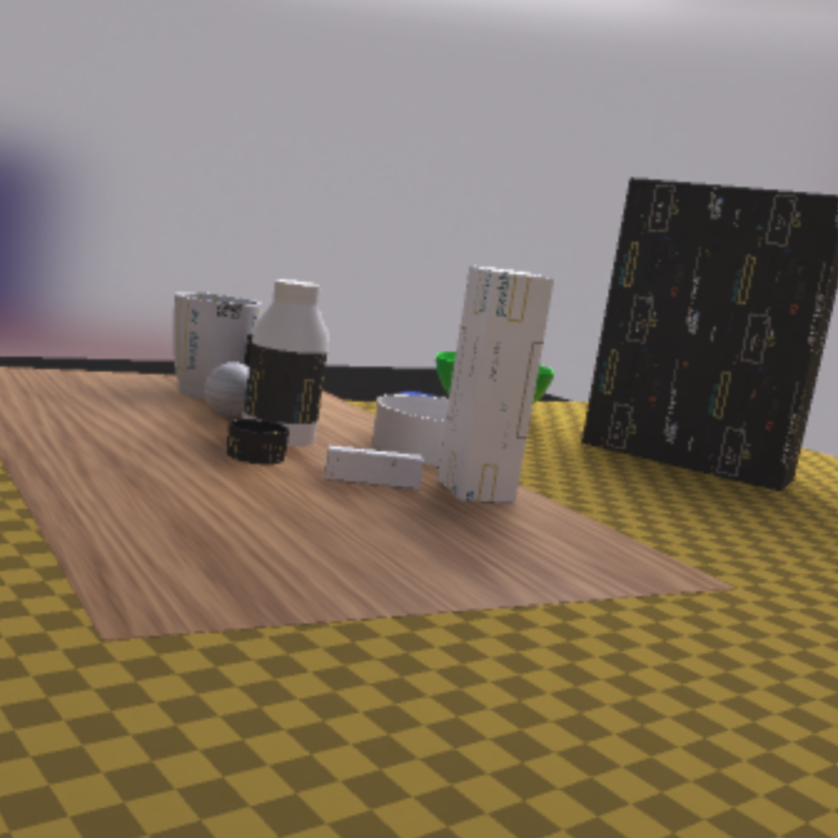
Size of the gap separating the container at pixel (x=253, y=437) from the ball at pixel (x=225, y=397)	2.7in
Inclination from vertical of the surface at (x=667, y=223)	0°
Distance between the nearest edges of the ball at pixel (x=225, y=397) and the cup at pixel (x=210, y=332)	1.3in
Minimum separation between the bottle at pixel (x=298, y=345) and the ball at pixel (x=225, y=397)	0.4in
